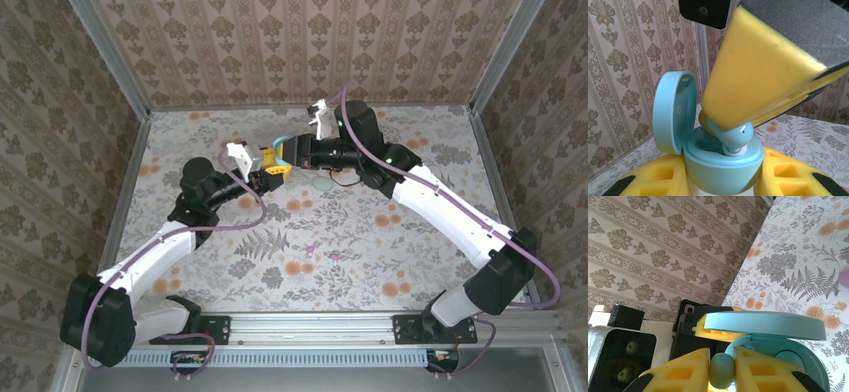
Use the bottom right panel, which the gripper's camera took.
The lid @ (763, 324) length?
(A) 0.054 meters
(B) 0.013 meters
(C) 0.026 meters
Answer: A
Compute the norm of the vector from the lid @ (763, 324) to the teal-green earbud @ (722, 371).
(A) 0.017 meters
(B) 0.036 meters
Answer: B
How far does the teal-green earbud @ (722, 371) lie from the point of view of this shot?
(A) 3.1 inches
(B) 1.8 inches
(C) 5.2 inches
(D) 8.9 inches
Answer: A
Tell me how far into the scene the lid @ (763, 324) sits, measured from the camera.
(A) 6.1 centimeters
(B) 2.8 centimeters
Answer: A
